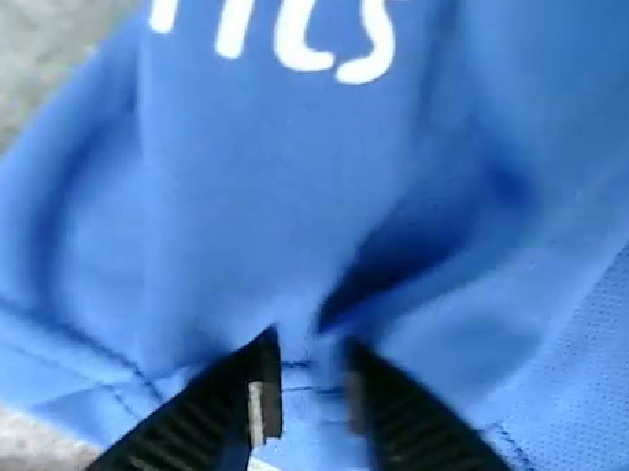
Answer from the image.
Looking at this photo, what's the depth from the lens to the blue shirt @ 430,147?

4.8 in

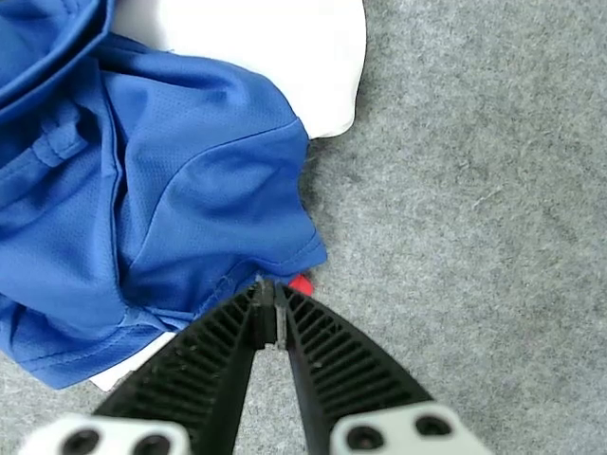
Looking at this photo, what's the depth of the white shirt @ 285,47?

7.4 in

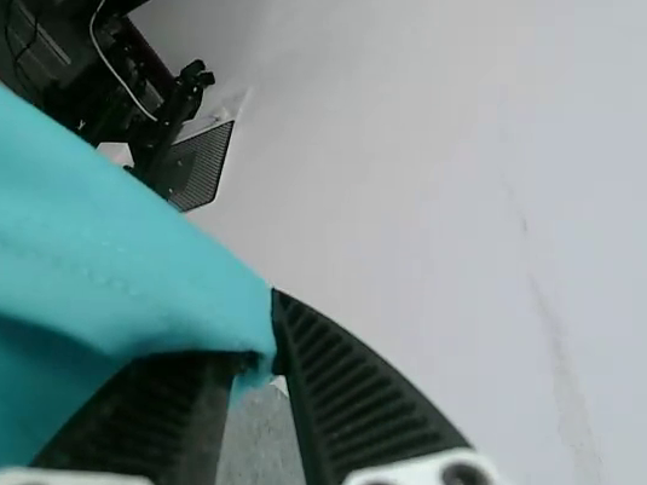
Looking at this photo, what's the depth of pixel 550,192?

20.6 in

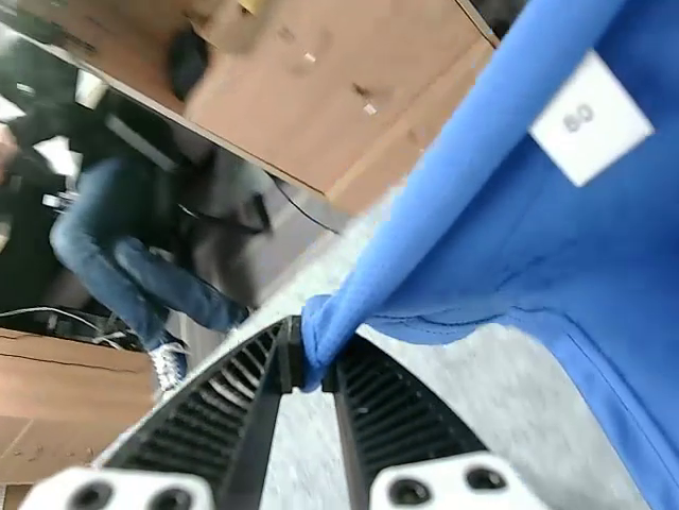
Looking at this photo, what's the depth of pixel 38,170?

63.9 in

